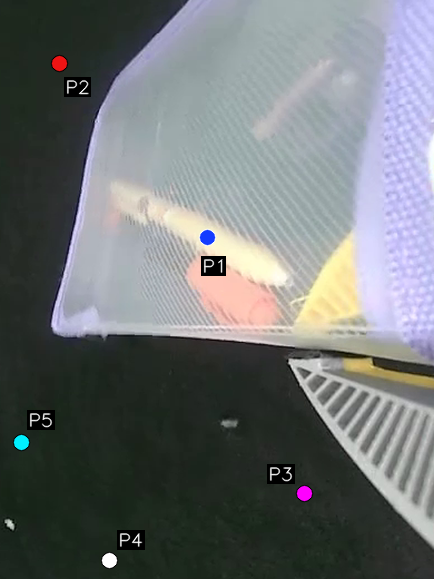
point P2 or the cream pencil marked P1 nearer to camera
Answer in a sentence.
In this photo, of point P2 and the cream pencil marked P1, the one closer to the camera is the cream pencil marked P1.
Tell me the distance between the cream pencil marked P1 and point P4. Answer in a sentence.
Taking depth into account, the cream pencil marked P1 and point P4 are 0.155 meters apart.
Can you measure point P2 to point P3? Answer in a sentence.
From point P2 to point P3 it is 0.257 meters.
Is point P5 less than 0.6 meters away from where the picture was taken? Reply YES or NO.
YES
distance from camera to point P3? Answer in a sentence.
The depth of point P3 is 0.235 meters.
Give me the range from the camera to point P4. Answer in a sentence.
Point P4 appears at a camera distance of 0.233 meters.
